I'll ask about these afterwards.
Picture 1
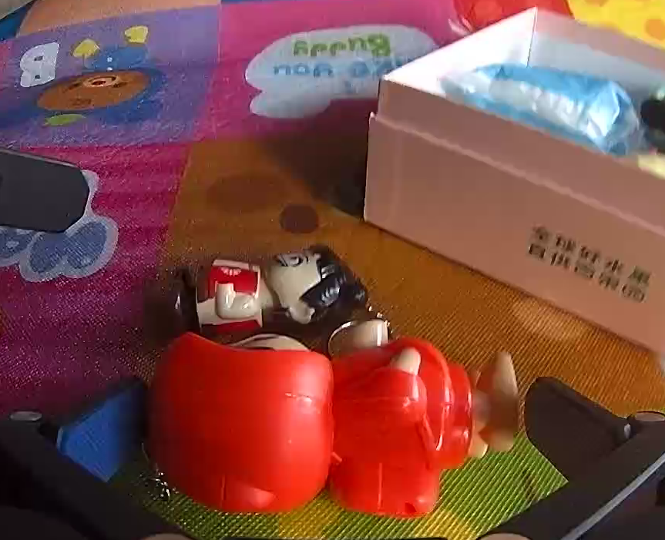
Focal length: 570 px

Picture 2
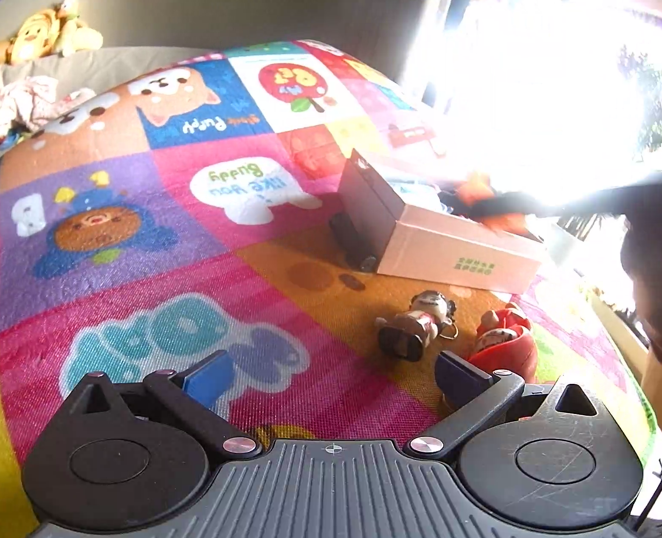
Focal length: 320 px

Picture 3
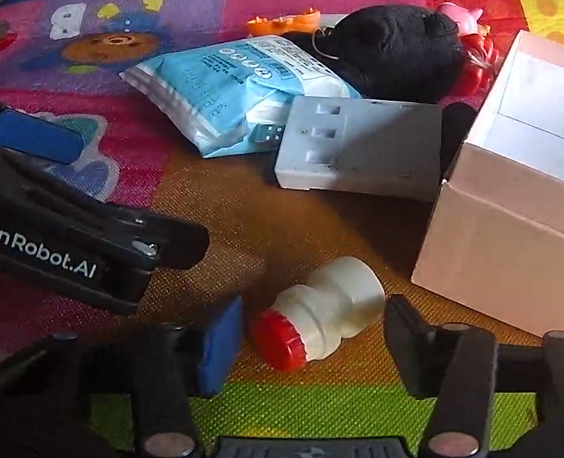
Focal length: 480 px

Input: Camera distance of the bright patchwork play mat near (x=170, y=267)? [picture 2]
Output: 209 millimetres
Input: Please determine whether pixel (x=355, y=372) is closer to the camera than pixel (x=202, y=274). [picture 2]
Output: Yes
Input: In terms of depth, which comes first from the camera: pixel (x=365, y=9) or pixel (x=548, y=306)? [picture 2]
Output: Pixel (x=548, y=306)
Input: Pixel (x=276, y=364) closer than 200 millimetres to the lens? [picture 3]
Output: Yes
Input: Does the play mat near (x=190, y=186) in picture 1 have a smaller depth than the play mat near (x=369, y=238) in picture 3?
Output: No
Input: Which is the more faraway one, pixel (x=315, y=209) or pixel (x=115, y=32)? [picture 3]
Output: Pixel (x=115, y=32)
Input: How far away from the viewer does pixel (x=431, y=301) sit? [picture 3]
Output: 188 millimetres
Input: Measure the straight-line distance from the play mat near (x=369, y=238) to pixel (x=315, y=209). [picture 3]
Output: 30 millimetres
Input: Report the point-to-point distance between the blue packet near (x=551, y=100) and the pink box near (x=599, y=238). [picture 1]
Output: 80 millimetres
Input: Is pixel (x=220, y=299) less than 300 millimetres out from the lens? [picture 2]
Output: Yes
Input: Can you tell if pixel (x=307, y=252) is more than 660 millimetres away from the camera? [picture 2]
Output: No
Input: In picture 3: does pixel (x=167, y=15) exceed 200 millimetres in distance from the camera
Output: Yes
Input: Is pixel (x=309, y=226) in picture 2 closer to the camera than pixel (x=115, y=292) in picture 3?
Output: No
